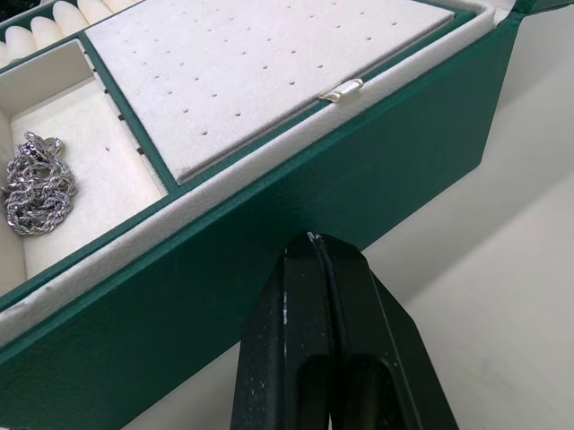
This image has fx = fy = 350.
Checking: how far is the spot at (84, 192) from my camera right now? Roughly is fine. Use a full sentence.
From the lens, the spot at (84, 192) is about 157 mm away.
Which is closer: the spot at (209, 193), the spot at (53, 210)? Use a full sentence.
Of the spot at (209, 193) and the spot at (53, 210), the lower depth value goes to the spot at (209, 193).
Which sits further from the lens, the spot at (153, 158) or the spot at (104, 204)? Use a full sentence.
Of the spot at (104, 204) and the spot at (153, 158), the camera is farther from the spot at (104, 204).
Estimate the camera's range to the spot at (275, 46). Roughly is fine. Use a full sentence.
The camera is separated from the spot at (275, 46) by 115 mm.
